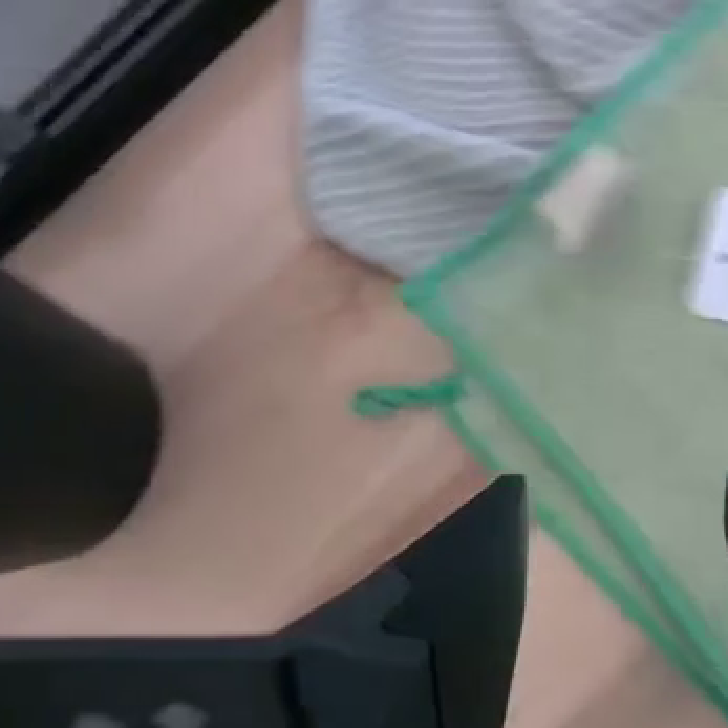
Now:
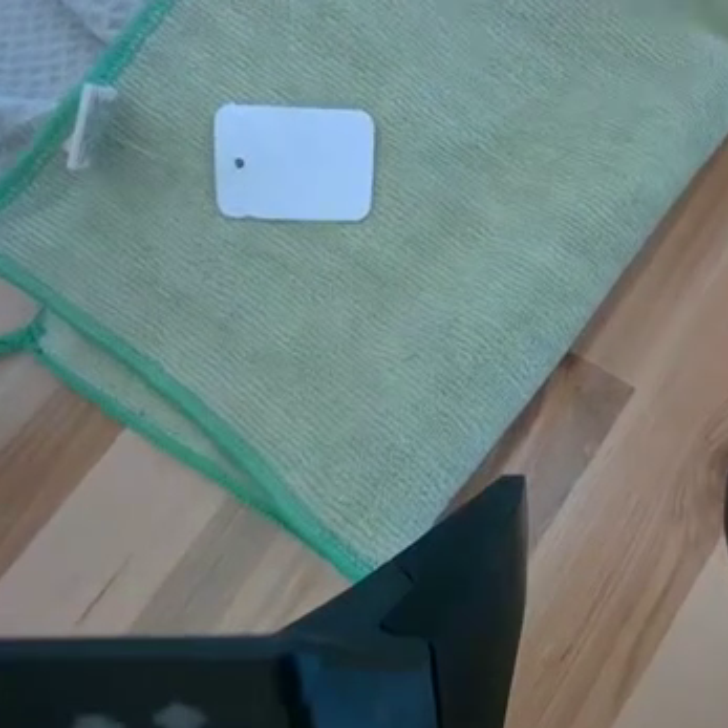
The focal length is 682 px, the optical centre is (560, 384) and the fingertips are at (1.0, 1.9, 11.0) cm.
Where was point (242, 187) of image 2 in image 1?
[726, 285]
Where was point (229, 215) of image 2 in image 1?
[700, 313]
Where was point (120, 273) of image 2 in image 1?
[566, 356]
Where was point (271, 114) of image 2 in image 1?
out of view
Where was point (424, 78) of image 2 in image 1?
out of view
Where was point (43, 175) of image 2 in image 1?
[510, 236]
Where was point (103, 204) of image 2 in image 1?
[564, 276]
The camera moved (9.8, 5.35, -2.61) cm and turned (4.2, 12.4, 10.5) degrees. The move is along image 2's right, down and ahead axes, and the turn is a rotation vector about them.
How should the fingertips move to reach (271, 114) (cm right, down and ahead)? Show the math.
In image 1: out of view, so can't triangulate
Depth ≈ 23.0 cm
Right of the camera = (x - centre x) * depth / focal length = (271 - 560) * 23.0 / 682 = -9.7 cm
Down from the camera = (y - centre y) * depth / focal length = (114 - 384) * 23.0 / 682 = -9.1 cm
From the fingertips = (right, down, depth) - fingertips = (-9.7, -9.1, 23.0) - (1.0, 1.9, 11.0) = (-10.7, -11.0, 12.0) cm
Is that point where the fingertips would close? no
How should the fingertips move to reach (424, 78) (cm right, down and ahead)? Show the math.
In image 1: out of view, so can't triangulate
Depth ≈ 23.9 cm
Right of the camera = (x - centre x) * depth / focal length = (424 - 560) * 23.9 / 682 = -4.8 cm
Down from the camera = (y - centre y) * depth / focal length = (78 - 384) * 23.9 / 682 = -10.7 cm
From the fingertips = (right, down, depth) - fingertips = (-4.8, -10.7, 23.9) - (1.0, 1.9, 11.0) = (-5.8, -12.6, 12.9) cm
Is that point where the fingertips would close? no
